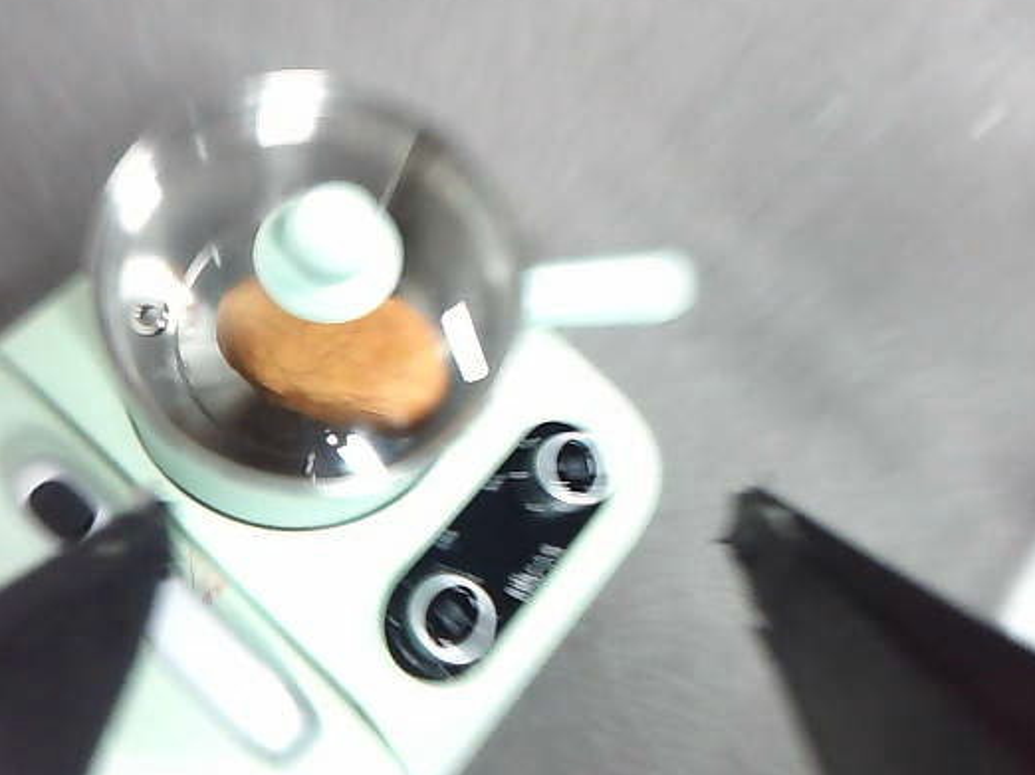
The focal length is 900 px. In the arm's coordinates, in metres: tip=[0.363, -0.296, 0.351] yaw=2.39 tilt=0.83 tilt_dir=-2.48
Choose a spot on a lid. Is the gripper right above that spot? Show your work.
Lid: pixel (306, 268)
Spot straight below the gripper: (344, 675)
Offset right in the picture: about -0.026 m
Offset up in the picture: about 0.111 m
Picture right, in the arm's axes = (cos(yaw), sin(yaw)) = (cos(2.39), sin(2.39)) = (-0.731, 0.683)
Picture up, in the arm's axes = (-sin(yaw), cos(yaw)) = (-0.683, -0.731)
Move = offset right * picture right + offset up * picture up = -0.026 * (-0.731, 0.683) + 0.111 * (-0.683, -0.731) = (-0.057, -0.099) m
New position = tip + move = (0.363, -0.296) + (-0.057, -0.099) = (0.306, -0.395) m
Distance to move = sqrt((-0.057)^2 + (-0.099)^2) = 0.114 m
Lined up (within 0.02 m)? 0.114 >= 0.02, so no
